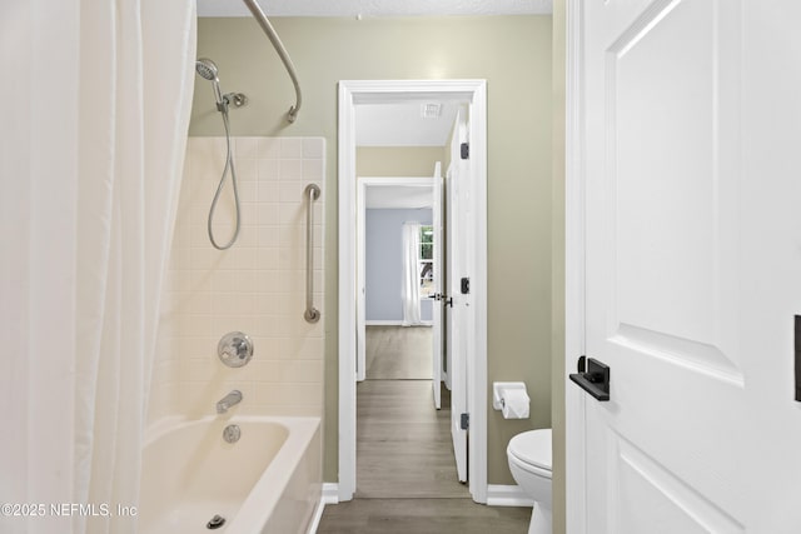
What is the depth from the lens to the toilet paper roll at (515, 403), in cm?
186.1
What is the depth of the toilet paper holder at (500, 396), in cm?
196.7
